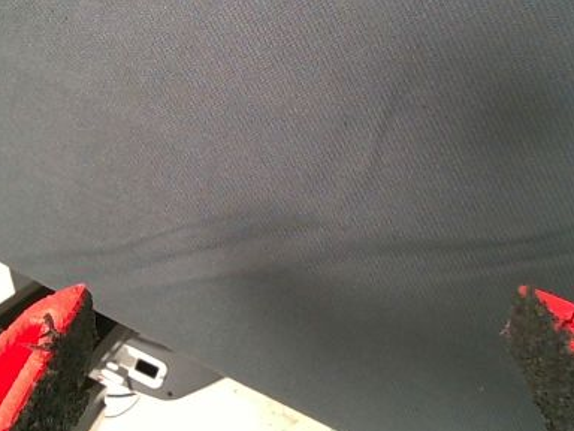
Input: Depth reading at point x=435, y=165? Report lengths in mm. Digits only.
Output: 146
Input: Depth reading at point x=411, y=373? Report lengths in mm. Digits only.
Output: 174
Input: Depth reading at point x=105, y=291? Report lengths in mm. Digits only.
Output: 179
Input: Depth reading at point x=9, y=127? Report lengths in mm. Digits only.
Output: 161
Input: Depth reading at point x=414, y=388? Report lengths in mm. Digits only.
Output: 177
Input: Depth reading at point x=78, y=174? Report lengths in mm. Digits only.
Output: 163
